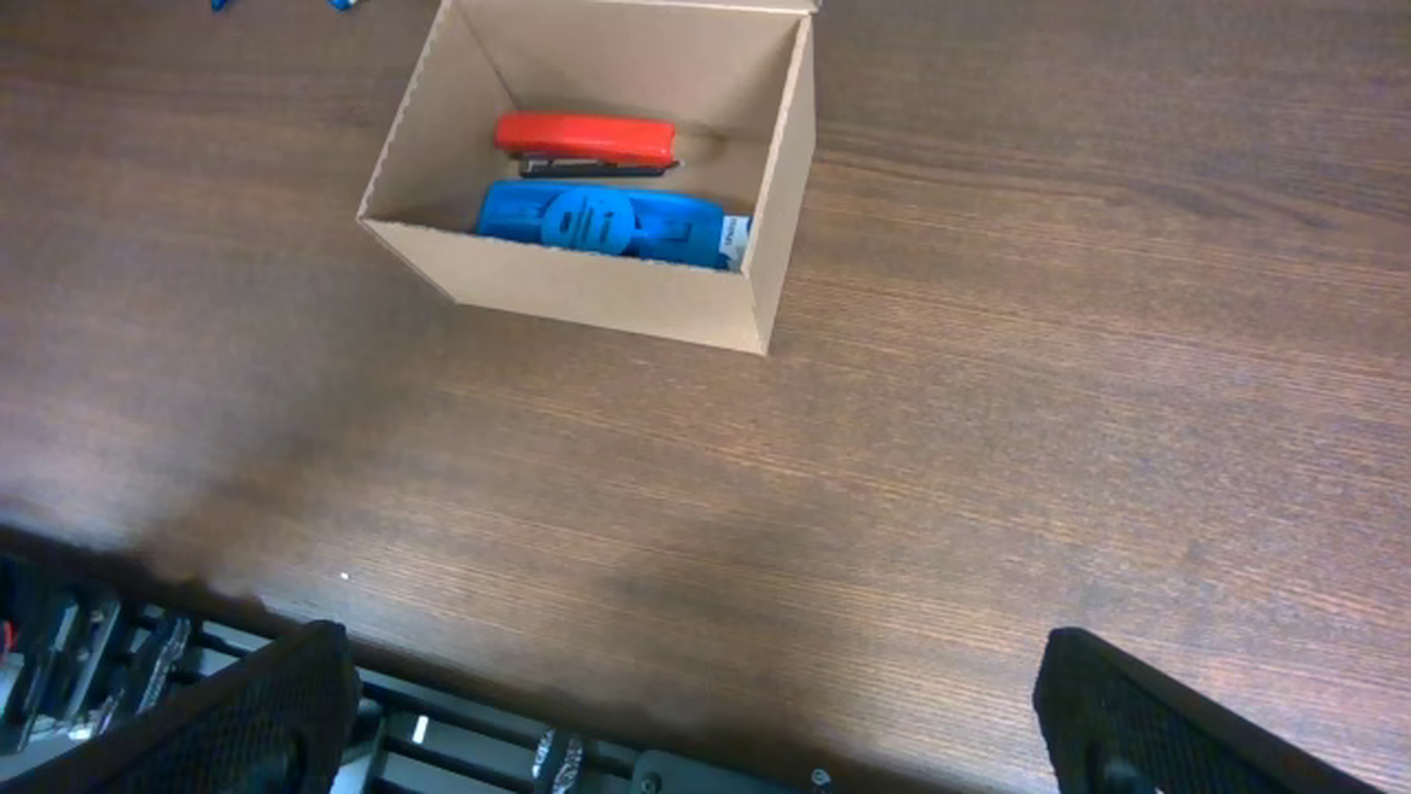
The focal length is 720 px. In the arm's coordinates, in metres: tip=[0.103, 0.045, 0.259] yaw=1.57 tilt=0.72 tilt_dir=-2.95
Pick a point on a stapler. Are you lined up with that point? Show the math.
Stapler: at (569, 146)
Spot straight below the gripper: (789, 614)
Error right in the image ≈ -0.116 m
Error up in the image ≈ 0.252 m
Image right, in the arm's axes = (cos(yaw), sin(yaw)) = (cos(1.57), sin(1.57)) = (0.001, 1.000)
Image up, in the arm's axes = (-sin(yaw), cos(yaw)) = (-1.000, 0.001)
Move = error right × image right + error up × image up = -0.116 × (0.001, 1.000) + 0.252 × (-1.000, 0.001) = (-0.252, -0.116) m
New position = tip + move = (0.103, 0.045) + (-0.252, -0.116) = (-0.149, -0.071) m
Distance to move = √((-0.252)² + (-0.116)²) = 0.277 m
Lined up (within 0.02 m)? 0.277 ≥ 0.02, so no
